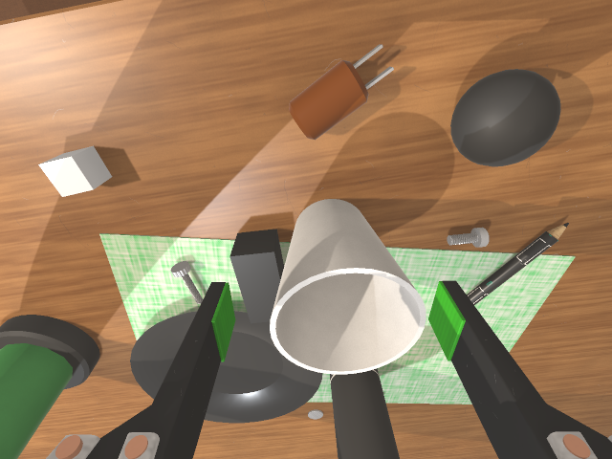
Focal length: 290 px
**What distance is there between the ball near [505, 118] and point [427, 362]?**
10.7 inches

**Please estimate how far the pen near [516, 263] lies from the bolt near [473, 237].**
2.0 inches

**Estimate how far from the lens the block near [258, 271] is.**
8.3 inches

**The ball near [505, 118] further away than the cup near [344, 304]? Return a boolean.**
false

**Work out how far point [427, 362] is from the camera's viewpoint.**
12.7 inches

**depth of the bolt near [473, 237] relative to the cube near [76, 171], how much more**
1.9 inches

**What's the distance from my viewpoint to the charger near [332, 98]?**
6.2 inches

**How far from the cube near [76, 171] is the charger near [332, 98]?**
6.2 inches

